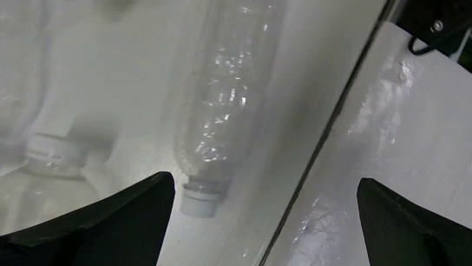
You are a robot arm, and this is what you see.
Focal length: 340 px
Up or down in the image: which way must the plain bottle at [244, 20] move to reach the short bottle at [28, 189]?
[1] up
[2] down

2

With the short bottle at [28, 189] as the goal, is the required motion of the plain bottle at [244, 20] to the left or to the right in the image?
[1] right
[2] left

2

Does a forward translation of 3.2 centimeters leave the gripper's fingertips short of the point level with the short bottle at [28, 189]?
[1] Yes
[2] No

1

